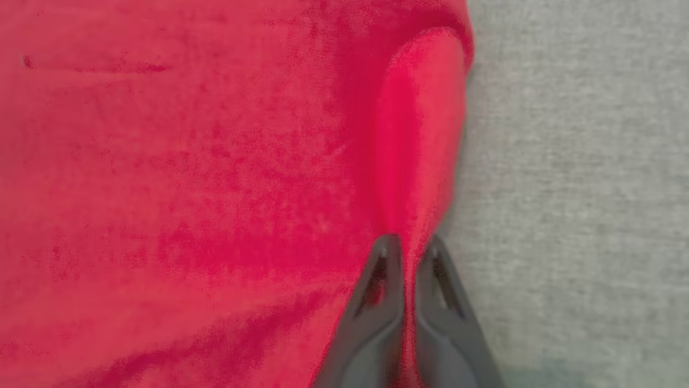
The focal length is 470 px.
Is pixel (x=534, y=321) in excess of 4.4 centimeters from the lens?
Yes
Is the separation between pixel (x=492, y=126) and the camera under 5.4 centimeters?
No
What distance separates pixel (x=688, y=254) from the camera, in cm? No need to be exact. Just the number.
9
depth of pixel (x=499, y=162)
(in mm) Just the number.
109
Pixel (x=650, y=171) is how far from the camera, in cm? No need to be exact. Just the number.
10
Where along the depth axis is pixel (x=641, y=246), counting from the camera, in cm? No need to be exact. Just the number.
9
